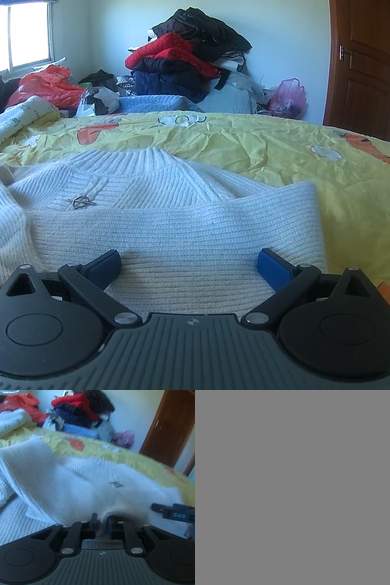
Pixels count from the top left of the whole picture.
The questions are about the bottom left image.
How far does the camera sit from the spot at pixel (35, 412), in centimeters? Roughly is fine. approx. 58 cm
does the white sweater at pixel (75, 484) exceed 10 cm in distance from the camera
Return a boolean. true
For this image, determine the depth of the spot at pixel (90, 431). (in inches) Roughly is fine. approx. 27 in
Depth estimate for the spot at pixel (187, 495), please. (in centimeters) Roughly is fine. approx. 39 cm
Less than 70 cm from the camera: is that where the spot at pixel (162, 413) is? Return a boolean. false
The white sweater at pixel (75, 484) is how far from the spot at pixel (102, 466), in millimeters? approx. 141 mm
